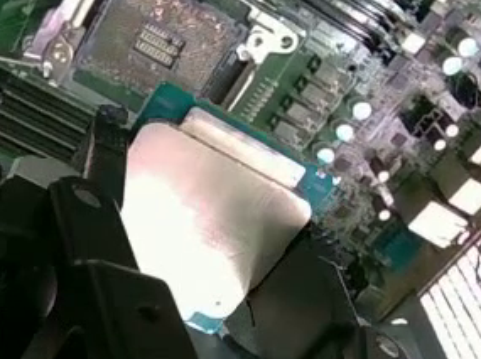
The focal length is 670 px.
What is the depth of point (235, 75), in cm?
29.4
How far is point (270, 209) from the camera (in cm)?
14.6
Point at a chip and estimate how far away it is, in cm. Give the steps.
Pixel: (152, 34)
Opposite edges: (99, 12), (217, 71)
Span in pixels = sqrt((217 - 99)^2 + (71 - 12)^2) = 132 px
Actual span ≈ 5.6 cm
Depth = focal length * actual span / span in pixels = 670 * 5.6 / 132 = 28.4 cm
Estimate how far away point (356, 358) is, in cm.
11.4
